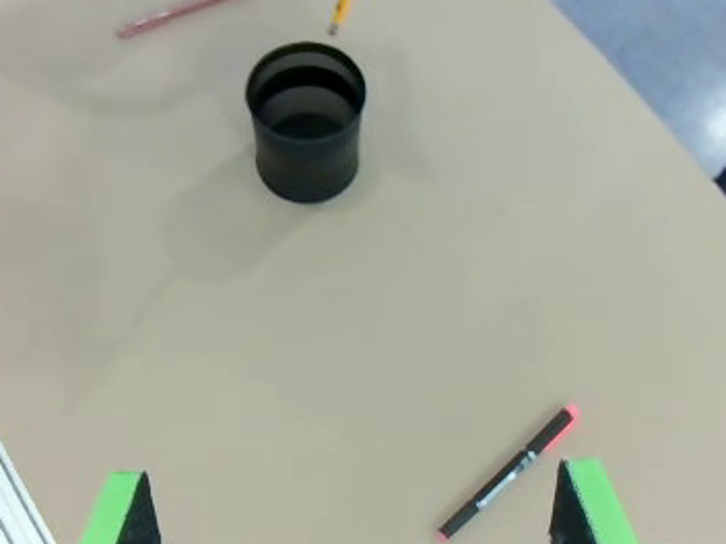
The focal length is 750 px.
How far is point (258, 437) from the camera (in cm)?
52.0
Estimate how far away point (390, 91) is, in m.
0.619
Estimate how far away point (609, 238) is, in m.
0.580
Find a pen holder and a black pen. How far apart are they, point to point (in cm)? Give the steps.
Pen holder: at (304, 89), depth ≈ 54.9 cm
Black pen: at (564, 419), depth ≈ 52.0 cm
Gap across the image ≈ 30.7 cm
Depth gap = 54.9 − 52.0 = 2.9 cm
Straight-line distance = √(gap across the image² + depth gap²) = √(30.7² + 2.9²) = 30.8 cm
